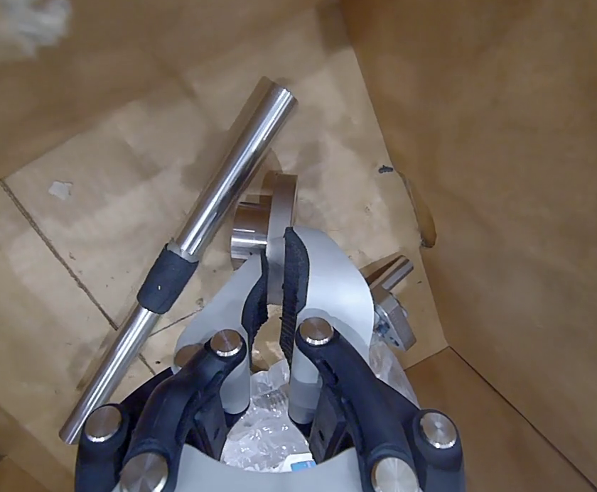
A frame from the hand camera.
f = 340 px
Which sits closer to the camera, the round metal disc at (276, 202) or the small metal block at (392, 309), in this frame? Reply in plain English. -> The round metal disc is nearer the lens.
What depth would a depth sensor at the camera report for the spot at (415, 138)? Reply in plain English. -> Somewhere near 14.6 centimeters.
Which is the more faraway one, the shiny metal rod at (211, 216) or the spot at (201, 397)? Reply in plain English. -> The shiny metal rod at (211, 216) is further away.
Ranking the spot at (149, 347) and the spot at (298, 69) by distance from the camera, which comes out farther? Reply in plain English. -> My answer is the spot at (149, 347).
does the spot at (174, 141) sit further than 40 centimeters away from the lens
Answer yes or no. -> no
Ranking the spot at (469, 383) and the spot at (61, 325) by distance from the camera, which comes out farther? Reply in plain English. -> The spot at (469, 383), I'd say.
how far between the small metal block at (392, 309) and the round metal disc at (276, 202)
Reply in plain English. -> Estimated: 10.3 centimeters.
